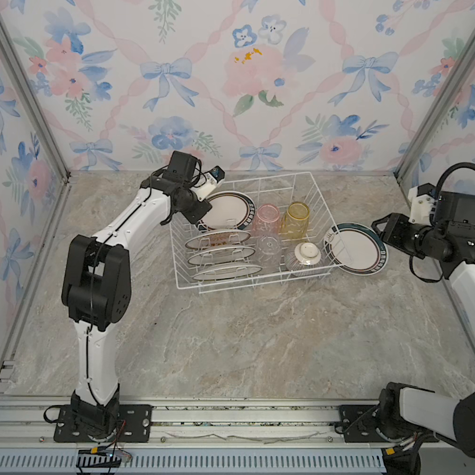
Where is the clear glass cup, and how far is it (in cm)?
(191, 309), 92.1 cm
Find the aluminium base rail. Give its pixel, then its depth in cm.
(288, 428), 76.2 cm
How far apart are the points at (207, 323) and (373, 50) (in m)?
0.839
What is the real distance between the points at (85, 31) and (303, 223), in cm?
76.2
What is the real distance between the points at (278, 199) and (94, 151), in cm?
64.2
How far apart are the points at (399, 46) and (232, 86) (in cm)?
44.9
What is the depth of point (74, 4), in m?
0.849
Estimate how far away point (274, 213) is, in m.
0.981
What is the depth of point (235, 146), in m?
1.188
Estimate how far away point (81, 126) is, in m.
1.119
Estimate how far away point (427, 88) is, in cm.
101.6
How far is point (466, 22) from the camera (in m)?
0.872
